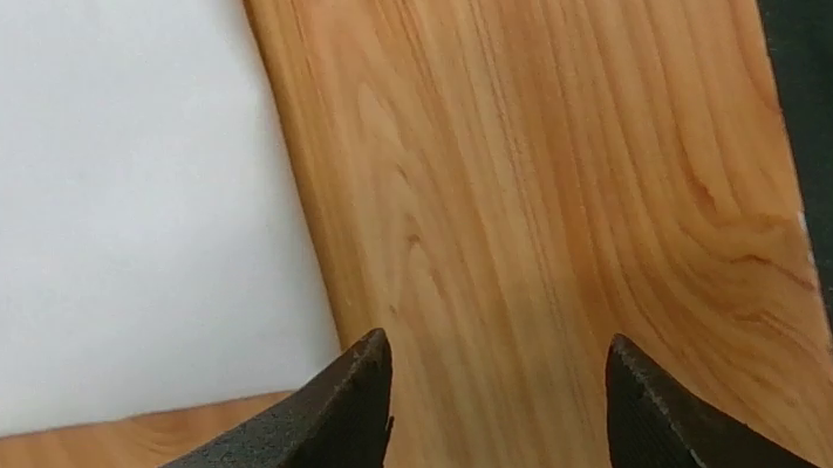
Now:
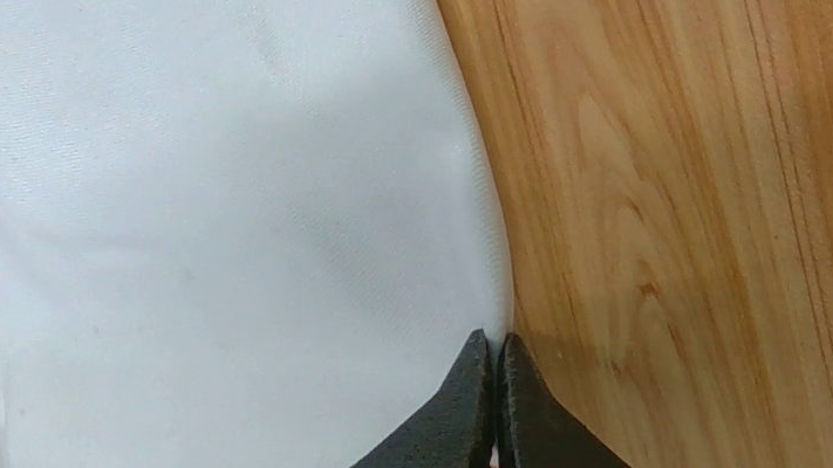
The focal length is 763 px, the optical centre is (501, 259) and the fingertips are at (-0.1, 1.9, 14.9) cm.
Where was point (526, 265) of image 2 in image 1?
[320, 225]
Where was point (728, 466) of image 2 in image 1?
[481, 386]
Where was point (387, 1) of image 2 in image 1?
out of view
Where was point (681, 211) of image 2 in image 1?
[436, 173]
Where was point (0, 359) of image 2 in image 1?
out of view
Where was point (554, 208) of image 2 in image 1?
[341, 175]
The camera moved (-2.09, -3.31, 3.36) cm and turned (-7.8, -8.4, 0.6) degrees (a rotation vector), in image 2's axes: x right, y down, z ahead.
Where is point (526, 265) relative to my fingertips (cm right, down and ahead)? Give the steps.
In image 1: (320, 225)
Lens distortion: small
Without the rotation = (320, 225) rotated by (7.8, 8.4, -0.6) degrees = (432, 123)
Shift in y = 123 − 265 = -142 px
Pixels from centre = 123 − 259 = -136 px
Depth = (focal length × move down − pixels from centre × move ahead) ÷ shift = (763 × (-3.31) − (-136) × 3.36) ÷ (-142) = (-2525.53 − (-456.96)) ÷ (-142) = -2068.57 ÷ (-142) = 14.6 cm
Right of the camera = (x − centre x) × depth ÷ focal length = (526 − 501) × 14.6 ÷ 763 = 0.5 cm
Down from the camera = (y − centre y) × depth ÷ focal length = (265 − 259) × 14.6 ÷ 763 = 0.1 cm
Offset = (right, down, depth) − fingertips = (0.5, 0.1, 14.6) − (-0.1, 1.9, 14.9) = (0.6, -1.8, -0.3) cm
Would the fingertips close on that exact spot? maybe
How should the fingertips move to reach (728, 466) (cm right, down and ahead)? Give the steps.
In image 1: (481, 386)
Lens distortion: small
Without the rotation = (481, 386) rotated by (7.8, 8.4, -0.6) degrees = (594, 281)
Shift in y = 281 − 466 = -185 px
Pixels from centre = 281 − 259 = 22 px
Depth = (focal length × move down − pixels from centre × move ahead) ÷ shift = (763 × (-3.31) − 22 × 3.36) ÷ (-185) = (-2525.53 − 73.92) ÷ (-185) = -2599.45 ÷ (-185) = 14.1 cm
Right of the camera = (x − centre x) × depth ÷ focal length = (728 − 501) × 14.1 ÷ 763 = 4.2 cm
Down from the camera = (y − centre y) × depth ÷ focal length = (466 − 259) × 14.1 ÷ 763 = 3.8 cm
Offset = (right, down, depth) − fingertips = (4.2, 3.8, 14.1) − (-0.1, 1.9, 14.9) = (4.3, 1.9, -0.8) cm
Would the fingertips close on that exact spot? maybe
